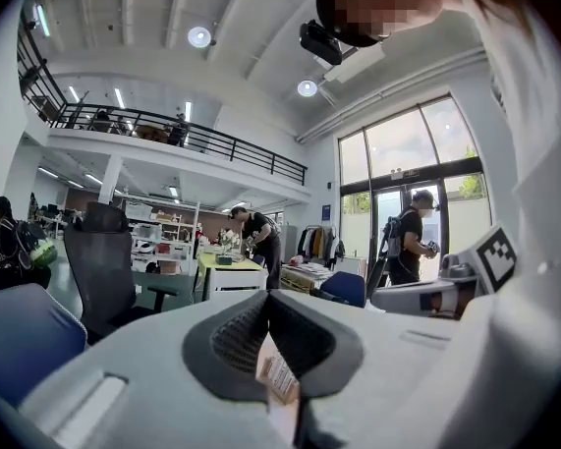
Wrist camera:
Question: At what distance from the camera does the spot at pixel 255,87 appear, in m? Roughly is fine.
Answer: Maybe 3.86 m.

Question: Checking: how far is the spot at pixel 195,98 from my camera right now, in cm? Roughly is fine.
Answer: I'd estimate 370 cm.

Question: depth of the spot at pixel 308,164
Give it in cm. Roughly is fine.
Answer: It's roughly 505 cm from the lens.

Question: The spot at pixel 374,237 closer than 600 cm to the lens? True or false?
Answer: True

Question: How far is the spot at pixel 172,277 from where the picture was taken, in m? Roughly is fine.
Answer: It's about 2.74 m away.

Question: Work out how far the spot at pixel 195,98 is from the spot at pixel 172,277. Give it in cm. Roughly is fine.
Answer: roughly 581 cm

